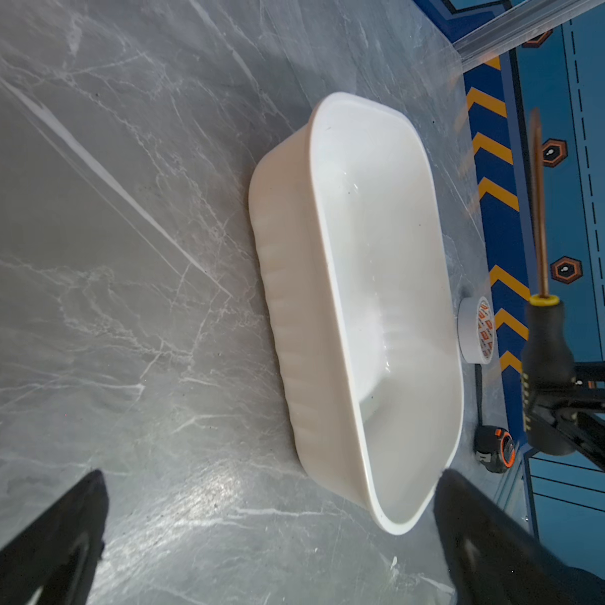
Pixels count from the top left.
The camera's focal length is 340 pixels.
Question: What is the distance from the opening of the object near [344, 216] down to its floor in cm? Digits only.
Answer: 6

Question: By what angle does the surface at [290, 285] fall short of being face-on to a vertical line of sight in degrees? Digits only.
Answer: 83

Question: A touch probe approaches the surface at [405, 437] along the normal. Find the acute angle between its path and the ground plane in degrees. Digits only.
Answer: 11

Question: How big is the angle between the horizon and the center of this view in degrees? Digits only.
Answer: 41

